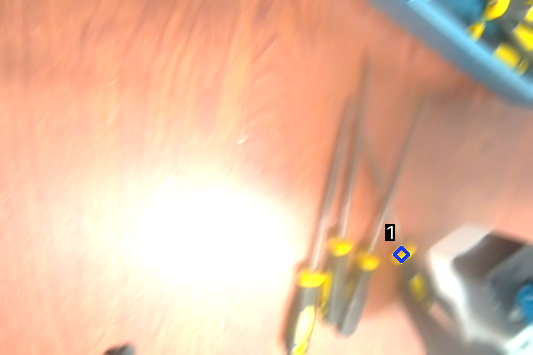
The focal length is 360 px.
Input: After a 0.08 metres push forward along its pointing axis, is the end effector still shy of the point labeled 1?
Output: Yes
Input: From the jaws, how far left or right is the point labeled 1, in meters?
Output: right 0.076
